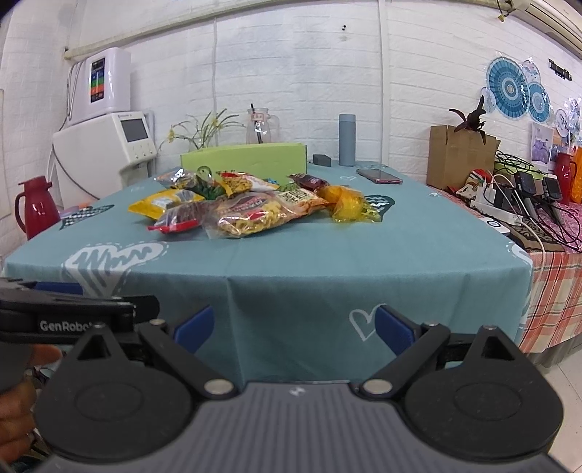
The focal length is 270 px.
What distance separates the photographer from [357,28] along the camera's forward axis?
2.694 ft

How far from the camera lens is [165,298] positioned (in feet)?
0.833

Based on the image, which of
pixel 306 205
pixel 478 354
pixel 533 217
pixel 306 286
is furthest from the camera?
pixel 533 217

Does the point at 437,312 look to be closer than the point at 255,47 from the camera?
Yes

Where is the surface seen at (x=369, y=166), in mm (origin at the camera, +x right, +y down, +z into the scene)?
(249, -269, 927)

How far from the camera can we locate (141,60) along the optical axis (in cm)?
85.0

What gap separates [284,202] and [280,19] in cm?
94.3

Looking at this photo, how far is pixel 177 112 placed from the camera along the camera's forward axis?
964mm

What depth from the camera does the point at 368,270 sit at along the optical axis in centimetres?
26.0

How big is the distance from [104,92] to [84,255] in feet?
2.797

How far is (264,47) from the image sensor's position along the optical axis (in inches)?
34.04

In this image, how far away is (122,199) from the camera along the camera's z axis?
1.878 ft

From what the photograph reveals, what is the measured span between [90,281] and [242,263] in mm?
200

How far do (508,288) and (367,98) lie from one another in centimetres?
93.4

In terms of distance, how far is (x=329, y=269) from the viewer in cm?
26.5

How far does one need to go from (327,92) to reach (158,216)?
0.855m

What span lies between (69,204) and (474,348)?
53.20 inches

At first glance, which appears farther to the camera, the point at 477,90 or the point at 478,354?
the point at 477,90

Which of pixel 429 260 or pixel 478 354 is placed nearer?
pixel 478 354

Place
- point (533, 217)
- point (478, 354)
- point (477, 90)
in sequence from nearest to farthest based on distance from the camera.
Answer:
point (478, 354), point (533, 217), point (477, 90)

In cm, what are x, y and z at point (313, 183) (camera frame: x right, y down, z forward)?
(2.1, -9.6, 44.0)

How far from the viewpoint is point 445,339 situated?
0.077m

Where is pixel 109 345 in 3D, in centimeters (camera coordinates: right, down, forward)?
(-5.8, 3.1, 6.2)
